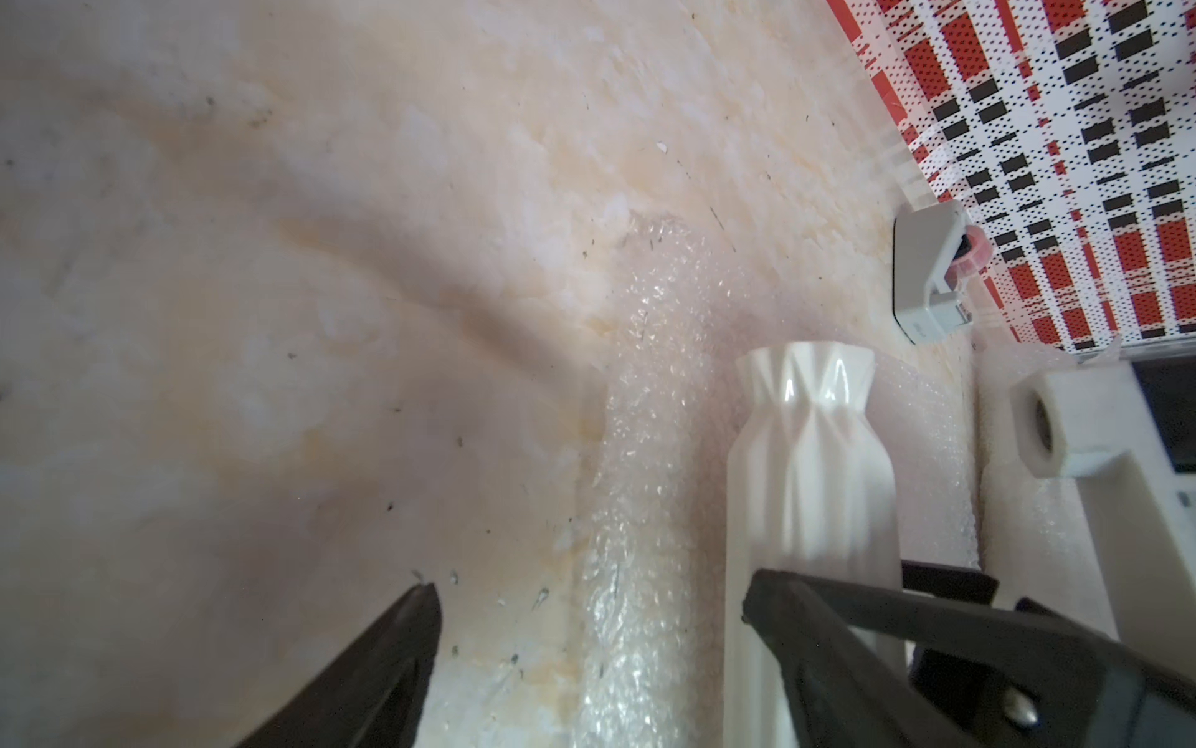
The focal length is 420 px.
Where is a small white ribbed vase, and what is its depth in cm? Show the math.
Position in the image: (811, 494)
Endpoints: (727, 543), (898, 547)
Size in pixels = √((898 − 727)² + (547 − 543)²) = 171 px
True size ≈ 5.6 cm
Distance from the camera = focal length × true size ÷ size in pixels = 420 × 5.6 ÷ 171 = 13.8 cm
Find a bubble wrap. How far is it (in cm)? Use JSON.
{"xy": [699, 307], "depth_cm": 21.2}
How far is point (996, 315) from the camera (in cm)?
60.7
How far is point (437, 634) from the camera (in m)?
0.10
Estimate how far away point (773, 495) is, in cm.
14.3
